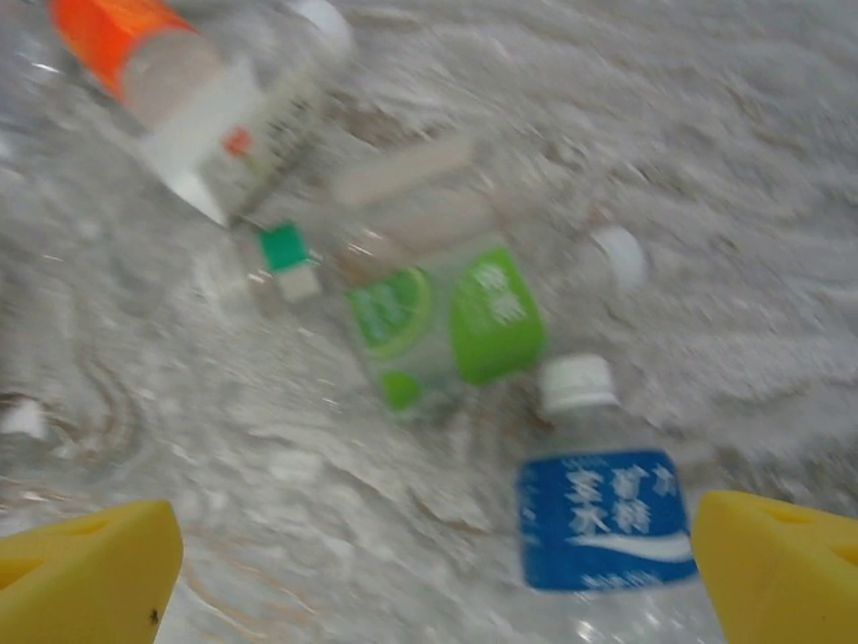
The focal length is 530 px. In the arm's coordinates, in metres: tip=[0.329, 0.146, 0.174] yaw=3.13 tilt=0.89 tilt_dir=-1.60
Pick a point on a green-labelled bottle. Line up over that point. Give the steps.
Green-labelled bottle: at (449, 324)
Spot straight below the gripper: (432, 552)
Gap right in the picture ≈ 0.009 m
Gap up in the picture ≈ 0.082 m
Picture right, in the arm's axes = (cos(yaw), sin(yaw)) = (cos(3.13), sin(3.13)) = (-1.000, 0.012)
Picture up, in the arm's axes = (-sin(yaw), cos(yaw)) = (-0.012, -1.000)
Move = gap right × picture right + gap up × picture up = 0.009 × (-1.000, 0.012) + 0.082 × (-0.012, -1.000) = (-0.010, -0.082) m
Goal = tip + move = (0.329, 0.146) + (-0.010, -0.082) = (0.319, 0.064) m
Length of the move = √((-0.010)² + (-0.082)²) = 0.083 m
Lined up before the move (within 0.02 m)? 0.083 ≥ 0.02, so no
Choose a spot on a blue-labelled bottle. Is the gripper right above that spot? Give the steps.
Blue-labelled bottle: at (610, 515)
Spot straight below the gripper: (432, 552)
Gap right in the picture ≈ 0.062 m
Gap up in the picture ≈ 0.008 m
Picture right, in the arm's axes = (cos(yaw), sin(yaw)) = (cos(3.13), sin(3.13)) = (-1.000, 0.012)
Picture up, in the arm's axes = (-sin(yaw), cos(yaw)) = (-0.012, -1.000)
Move = gap right × picture right + gap up × picture up = 0.062 × (-1.000, 0.012) + 0.008 × (-0.012, -1.000) = (-0.062, -0.007) m
Goal = tip + move = (0.329, 0.146) + (-0.062, -0.007) = (0.267, 0.139) m
Length of the move = √((-0.062)² + (-0.007)²) = 0.062 m
Lined up (within 0.02 m)? 0.062 ≥ 0.02, so no
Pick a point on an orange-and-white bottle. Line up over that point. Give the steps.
Orange-and-white bottle: at (187, 90)
Spot straight below the gripper: (432, 552)
Gap right in the picture ≈ -0.123 m
Gap up in the picture ≈ 0.218 m
Picture right, in the arm's axes = (cos(yaw), sin(yaw)) = (cos(3.13), sin(3.13)) = (-1.000, 0.012)
Picture up, in the arm's axes = (-sin(yaw), cos(yaw)) = (-0.012, -1.000)
Move = gap right × picture right + gap up × picture up = -0.123 × (-1.000, 0.012) + 0.218 × (-0.012, -1.000) = (0.120, -0.219) m
Goal = tip + move = (0.329, 0.146) + (0.120, -0.219) = (0.449, -0.073) m
Length of the move = √(0.120² + (-0.219)²) = 0.250 m
Lined up before the move (within 0.02 m)? 0.250 ≥ 0.02, so no
